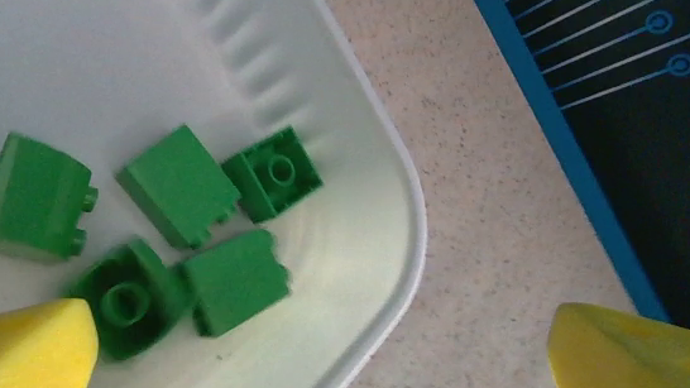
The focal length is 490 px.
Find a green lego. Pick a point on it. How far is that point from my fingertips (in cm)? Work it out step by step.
Where the fingertips would meet: at (320, 328), depth ~ 9.3 cm
Green lego: at (37, 197), depth ~ 15.9 cm
Forward = object depth - fingertip depth = 15.9 - 9.3 = 6.6 cm
Right of the fingertips ~ -9.1 cm
Down from the fingertips ~ -1.8 cm
Distance = sqrt(forward**2 + right**2 + down**2) = sqrt(6.6**2 + (-9.1)**2 + (-1.8)**2) = 11.4 cm
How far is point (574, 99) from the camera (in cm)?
43.6
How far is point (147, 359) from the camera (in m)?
0.184
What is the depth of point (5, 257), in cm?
16.5
